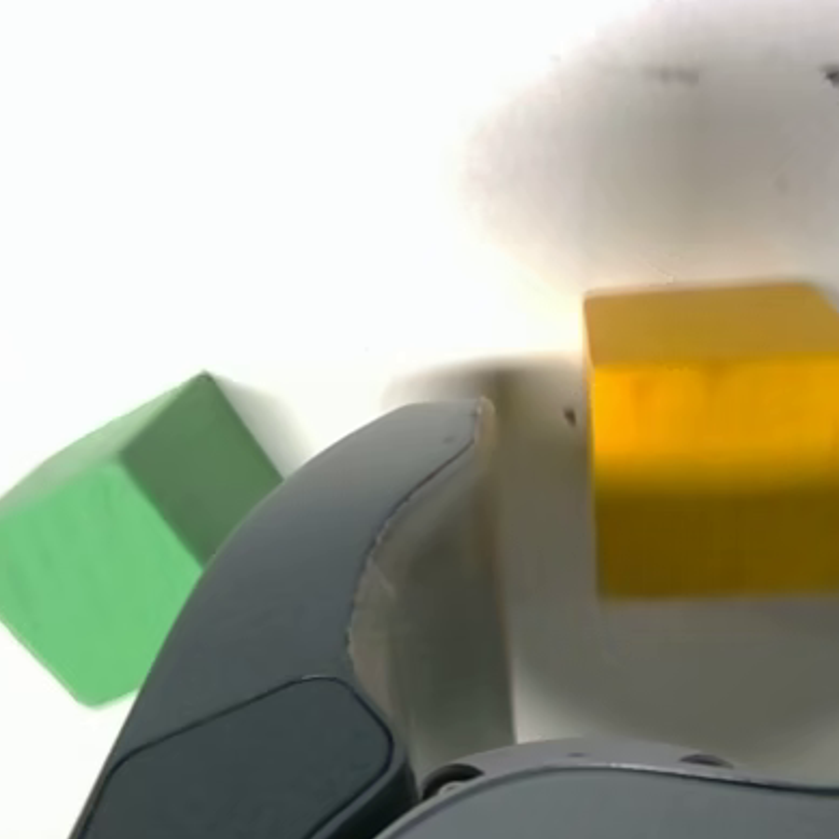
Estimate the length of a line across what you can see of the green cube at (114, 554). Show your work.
Real size ≈ 5.5 cm
Opposite edges: (15, 637), (254, 438)
Size in the image = √((254 − 15)² + (637 − 438)²) = 311 px
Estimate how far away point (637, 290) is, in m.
0.151
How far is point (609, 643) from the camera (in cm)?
18.9
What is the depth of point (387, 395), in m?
0.164
